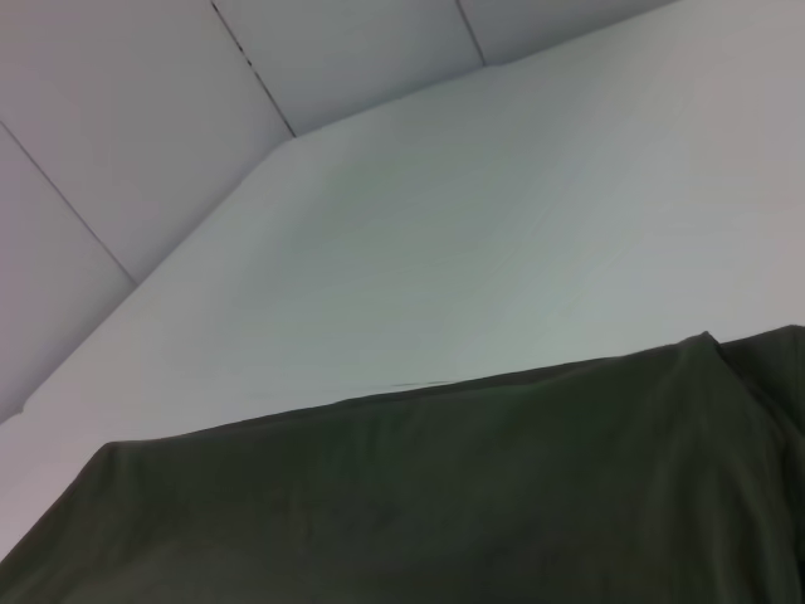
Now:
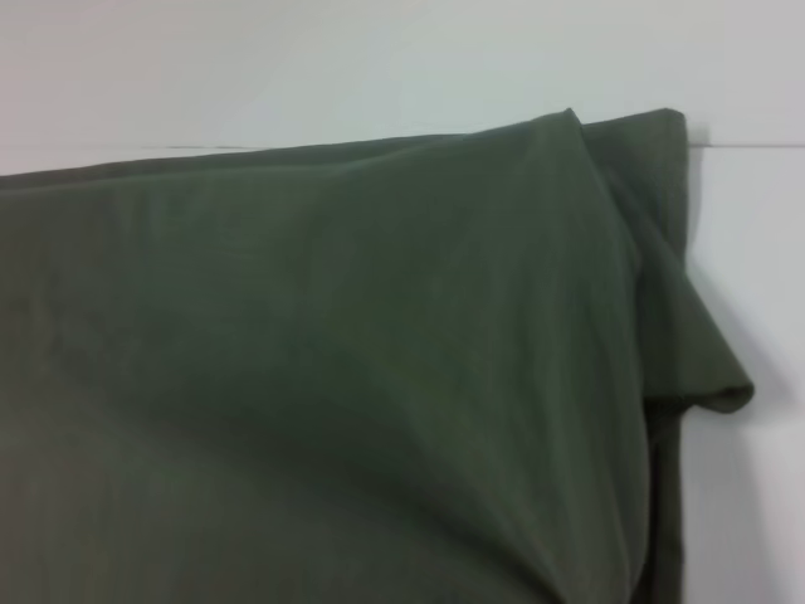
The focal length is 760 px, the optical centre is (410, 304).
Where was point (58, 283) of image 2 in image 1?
[310, 492]
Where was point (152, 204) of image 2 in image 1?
[379, 427]
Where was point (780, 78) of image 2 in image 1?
out of view
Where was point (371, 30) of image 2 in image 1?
[545, 281]
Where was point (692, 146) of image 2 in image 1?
out of view
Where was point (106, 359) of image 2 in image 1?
[345, 550]
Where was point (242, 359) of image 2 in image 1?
[449, 546]
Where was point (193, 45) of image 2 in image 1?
[408, 305]
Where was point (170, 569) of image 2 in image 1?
out of view
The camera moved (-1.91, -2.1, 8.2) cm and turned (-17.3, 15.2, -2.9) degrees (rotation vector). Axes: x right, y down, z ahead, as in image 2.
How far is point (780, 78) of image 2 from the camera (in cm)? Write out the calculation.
In image 1: out of view, so can't triangulate
Estimated depth ≈ 31.7 cm
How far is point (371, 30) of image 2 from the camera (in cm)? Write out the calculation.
In image 1: (545, 281)
Lens distortion: small
With the camera's turn undone = (545, 281) rotated by (17.3, -15.2, 2.9) degrees = (349, 44)
Shift in x = 349 − 371 = -22 px
Pixels from centre = 349 − 410 = -61 px
Depth = (focal length × move right − pixels from centre × move ahead) ÷ shift = (760 × (-1.91) − (-61) × 8.2) ÷ (-22) = (-1451.6 − (-500.2)) ÷ (-22) = -951.4 ÷ (-22) = 43.2 cm
